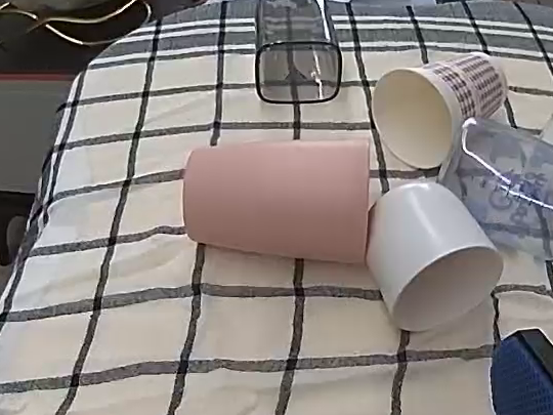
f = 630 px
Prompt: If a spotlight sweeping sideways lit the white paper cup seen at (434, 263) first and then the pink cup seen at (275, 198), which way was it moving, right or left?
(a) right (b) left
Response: b

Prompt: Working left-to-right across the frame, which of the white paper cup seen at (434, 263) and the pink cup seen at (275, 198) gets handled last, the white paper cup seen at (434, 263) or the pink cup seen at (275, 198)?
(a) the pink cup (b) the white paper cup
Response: b

